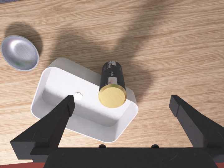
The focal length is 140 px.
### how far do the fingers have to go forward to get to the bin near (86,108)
About 21.9 centimetres

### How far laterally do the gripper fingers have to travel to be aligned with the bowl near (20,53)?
23.9 centimetres left

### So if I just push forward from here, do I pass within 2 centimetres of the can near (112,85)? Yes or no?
No

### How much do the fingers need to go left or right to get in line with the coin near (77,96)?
11.1 centimetres left

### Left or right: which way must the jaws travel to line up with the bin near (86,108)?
Left

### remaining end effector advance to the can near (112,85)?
About 8.8 centimetres

